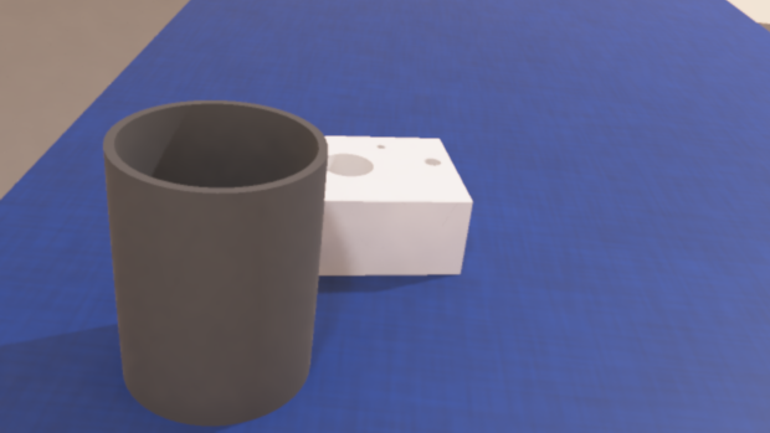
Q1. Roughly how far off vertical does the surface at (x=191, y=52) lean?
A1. 90 degrees.

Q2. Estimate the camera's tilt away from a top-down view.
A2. 61 degrees.

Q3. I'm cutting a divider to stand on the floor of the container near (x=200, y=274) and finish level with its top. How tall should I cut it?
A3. 10 centimeters.

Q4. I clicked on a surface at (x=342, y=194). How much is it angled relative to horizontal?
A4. 1 degree.

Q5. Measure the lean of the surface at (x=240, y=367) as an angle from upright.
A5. 1 degree.

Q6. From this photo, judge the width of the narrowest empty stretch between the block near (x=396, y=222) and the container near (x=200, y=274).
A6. 3 centimeters.

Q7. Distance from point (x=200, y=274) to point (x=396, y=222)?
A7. 14 centimeters.

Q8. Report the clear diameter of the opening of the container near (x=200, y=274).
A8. 7 centimeters.

